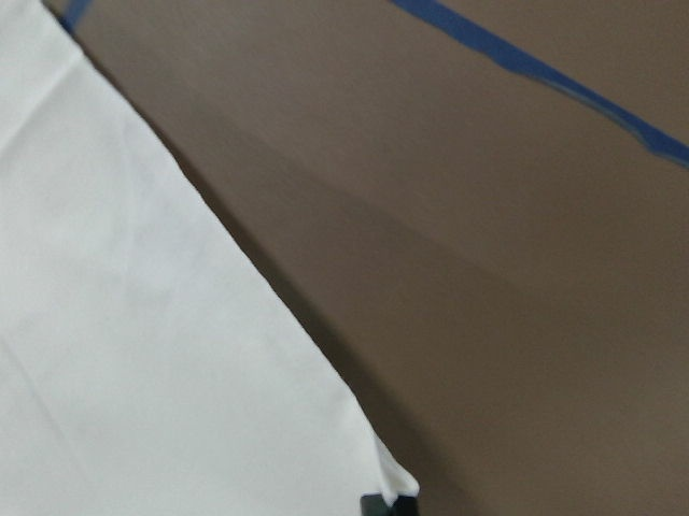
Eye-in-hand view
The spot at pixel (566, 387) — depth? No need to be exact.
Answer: Approx. 21 centimeters
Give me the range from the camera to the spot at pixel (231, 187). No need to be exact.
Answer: Approx. 22 centimeters
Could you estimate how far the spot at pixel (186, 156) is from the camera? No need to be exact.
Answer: Approx. 23 centimeters
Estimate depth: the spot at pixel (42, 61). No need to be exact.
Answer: Approx. 23 centimeters
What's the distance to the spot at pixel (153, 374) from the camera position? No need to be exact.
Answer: Approx. 23 centimeters
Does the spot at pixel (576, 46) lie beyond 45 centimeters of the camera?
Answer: Nope
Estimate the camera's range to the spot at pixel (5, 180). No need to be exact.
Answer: Approx. 23 centimeters
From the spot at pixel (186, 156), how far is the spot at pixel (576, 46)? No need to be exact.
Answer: Approx. 17 centimeters
